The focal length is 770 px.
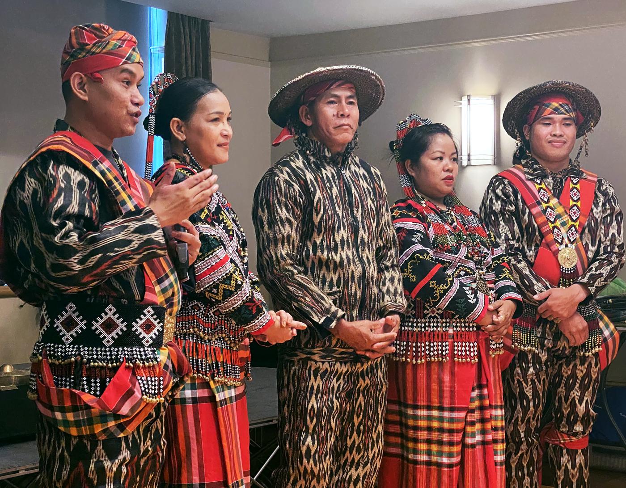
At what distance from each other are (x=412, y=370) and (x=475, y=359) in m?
0.23

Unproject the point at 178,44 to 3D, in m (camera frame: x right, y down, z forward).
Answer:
(-0.97, -1.43, 5.50)

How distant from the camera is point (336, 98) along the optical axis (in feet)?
8.71

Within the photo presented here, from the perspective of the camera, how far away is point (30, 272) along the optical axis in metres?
1.73

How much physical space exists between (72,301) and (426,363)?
1483 mm

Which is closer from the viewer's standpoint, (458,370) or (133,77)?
(133,77)

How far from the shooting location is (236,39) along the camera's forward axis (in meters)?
5.91

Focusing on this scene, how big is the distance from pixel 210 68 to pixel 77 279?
429 centimetres

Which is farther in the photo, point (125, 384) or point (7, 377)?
point (7, 377)

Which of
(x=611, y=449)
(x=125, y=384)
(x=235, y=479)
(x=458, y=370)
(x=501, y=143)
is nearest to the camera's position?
(x=125, y=384)

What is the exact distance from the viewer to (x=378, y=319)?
2.62 m

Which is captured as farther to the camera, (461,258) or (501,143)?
(501,143)

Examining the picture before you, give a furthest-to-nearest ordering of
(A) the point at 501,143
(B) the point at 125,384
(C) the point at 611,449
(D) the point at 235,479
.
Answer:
(A) the point at 501,143 > (C) the point at 611,449 > (D) the point at 235,479 > (B) the point at 125,384

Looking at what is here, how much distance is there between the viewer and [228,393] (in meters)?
2.13

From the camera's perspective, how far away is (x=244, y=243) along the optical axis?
2244 millimetres

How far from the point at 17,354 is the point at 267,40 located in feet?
10.4

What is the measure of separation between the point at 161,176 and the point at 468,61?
373 cm

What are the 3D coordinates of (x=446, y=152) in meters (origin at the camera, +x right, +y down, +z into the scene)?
(0.51, -0.35, 2.94)

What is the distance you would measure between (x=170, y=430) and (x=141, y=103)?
0.87 m

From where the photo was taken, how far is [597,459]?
4.21 m

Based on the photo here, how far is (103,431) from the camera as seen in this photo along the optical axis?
168 centimetres

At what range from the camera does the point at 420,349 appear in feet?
9.18

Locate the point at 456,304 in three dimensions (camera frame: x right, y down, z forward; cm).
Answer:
(51, 22, 274)
